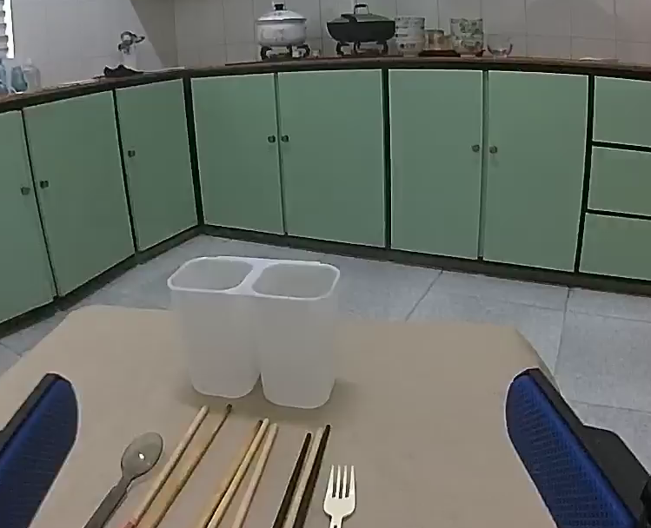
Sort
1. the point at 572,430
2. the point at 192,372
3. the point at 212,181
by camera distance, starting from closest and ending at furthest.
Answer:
the point at 572,430 → the point at 192,372 → the point at 212,181

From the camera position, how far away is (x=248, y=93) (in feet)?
6.901

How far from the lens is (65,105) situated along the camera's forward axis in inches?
65.01

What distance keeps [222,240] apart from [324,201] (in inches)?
21.47

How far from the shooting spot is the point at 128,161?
1.996 m

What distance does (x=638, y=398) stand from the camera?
117.9cm

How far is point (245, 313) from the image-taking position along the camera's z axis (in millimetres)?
456

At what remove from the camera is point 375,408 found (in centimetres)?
48.1

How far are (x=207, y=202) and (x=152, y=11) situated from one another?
1185 millimetres

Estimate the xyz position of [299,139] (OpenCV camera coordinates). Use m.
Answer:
(-0.102, -0.494, 2.079)

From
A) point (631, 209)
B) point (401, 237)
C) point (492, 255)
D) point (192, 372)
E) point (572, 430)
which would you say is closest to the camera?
point (572, 430)

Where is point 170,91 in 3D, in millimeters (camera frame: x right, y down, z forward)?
(-665, -740, 2150)

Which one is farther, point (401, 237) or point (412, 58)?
point (401, 237)

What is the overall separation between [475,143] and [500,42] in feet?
1.821

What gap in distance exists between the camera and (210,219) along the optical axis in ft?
8.048

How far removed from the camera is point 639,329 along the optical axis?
4.831ft

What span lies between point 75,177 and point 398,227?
1.218 meters

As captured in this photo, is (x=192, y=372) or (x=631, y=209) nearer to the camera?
(x=192, y=372)

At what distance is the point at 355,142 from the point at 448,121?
375mm

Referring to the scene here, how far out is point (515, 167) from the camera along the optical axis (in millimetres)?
1719

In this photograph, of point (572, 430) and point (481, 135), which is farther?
point (481, 135)

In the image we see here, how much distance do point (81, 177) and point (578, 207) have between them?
175.2 cm

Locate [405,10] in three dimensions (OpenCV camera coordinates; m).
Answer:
(0.374, -1.129, 2.192)
